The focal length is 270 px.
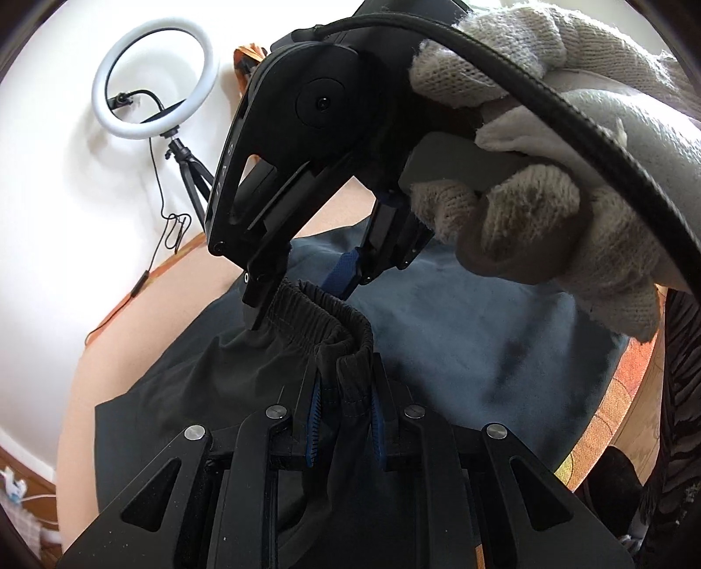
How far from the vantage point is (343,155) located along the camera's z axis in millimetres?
80

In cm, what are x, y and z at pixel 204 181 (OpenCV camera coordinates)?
(-25.6, -19.3, 41.0)

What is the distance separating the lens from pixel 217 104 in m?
0.395

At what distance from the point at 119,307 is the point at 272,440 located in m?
0.590

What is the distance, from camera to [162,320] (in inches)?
11.68

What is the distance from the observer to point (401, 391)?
0.297ft

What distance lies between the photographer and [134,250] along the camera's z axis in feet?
1.444

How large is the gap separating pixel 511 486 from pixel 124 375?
0.388 metres

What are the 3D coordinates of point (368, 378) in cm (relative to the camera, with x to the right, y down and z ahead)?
(0.9, 3.5, 10.2)

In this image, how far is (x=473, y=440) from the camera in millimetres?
65

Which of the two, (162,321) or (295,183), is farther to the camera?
(162,321)

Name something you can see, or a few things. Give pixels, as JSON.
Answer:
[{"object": "ring light", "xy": [156, 83]}, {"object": "gathered elastic waistband", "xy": [316, 310]}]

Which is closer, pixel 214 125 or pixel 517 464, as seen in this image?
pixel 517 464

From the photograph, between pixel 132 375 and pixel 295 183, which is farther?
pixel 132 375

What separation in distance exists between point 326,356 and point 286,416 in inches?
1.47

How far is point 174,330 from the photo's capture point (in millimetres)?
268

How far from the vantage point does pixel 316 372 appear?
0.340ft

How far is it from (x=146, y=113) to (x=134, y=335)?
412mm
